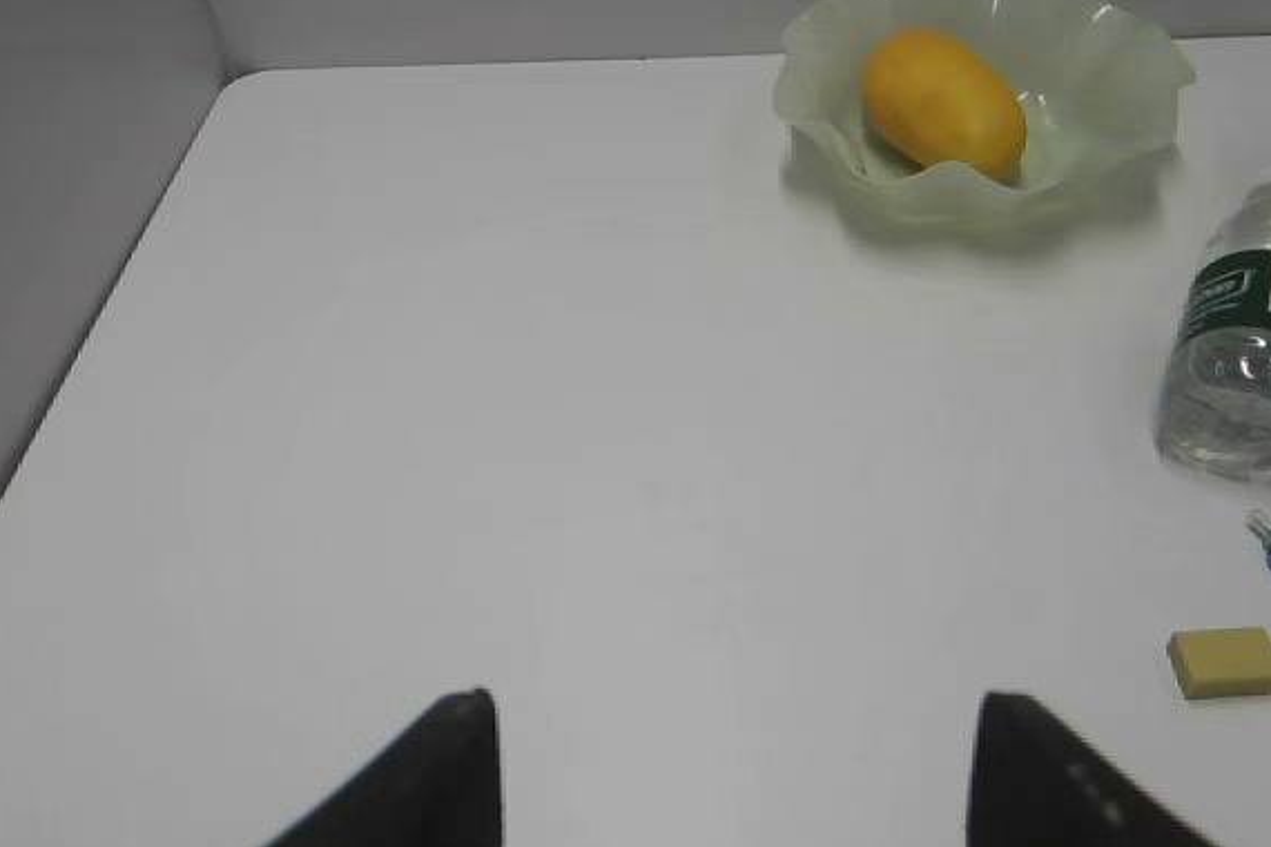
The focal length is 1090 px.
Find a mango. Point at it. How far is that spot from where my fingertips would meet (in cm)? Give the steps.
Where the fingertips would meet: pixel (731, 804), depth ≈ 12.0 cm
Mango: pixel (946, 101), depth ≈ 55.6 cm
Forward = object depth - fingertip depth = 55.6 - 12.0 = 43.6 cm
Right of the fingertips ≈ 11.8 cm
Down from the fingertips ≈ -22.7 cm
Distance = sqrt(forward^2 + right^2 + down^2) = sqrt(43.6^2 + 11.8^2 + (-22.7)^2) = 50.6 cm
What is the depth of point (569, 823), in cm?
36.1
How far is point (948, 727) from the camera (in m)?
0.38
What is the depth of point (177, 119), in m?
0.62
